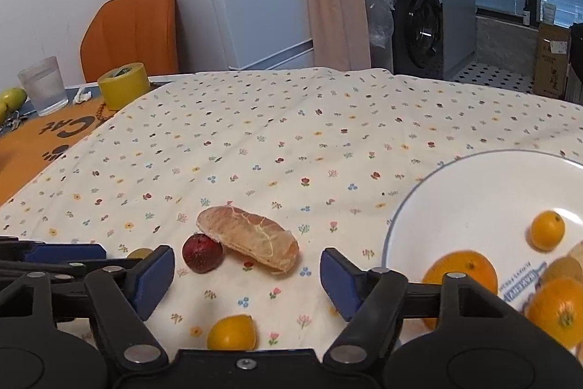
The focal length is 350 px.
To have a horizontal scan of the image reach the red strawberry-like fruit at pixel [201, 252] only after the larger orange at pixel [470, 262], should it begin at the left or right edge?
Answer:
Right.
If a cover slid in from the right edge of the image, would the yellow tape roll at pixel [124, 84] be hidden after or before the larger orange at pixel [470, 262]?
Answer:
After.
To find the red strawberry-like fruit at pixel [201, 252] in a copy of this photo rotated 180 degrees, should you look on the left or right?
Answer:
Right.
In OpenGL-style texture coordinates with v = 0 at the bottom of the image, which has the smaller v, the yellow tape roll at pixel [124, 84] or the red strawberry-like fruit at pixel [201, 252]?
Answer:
The red strawberry-like fruit.
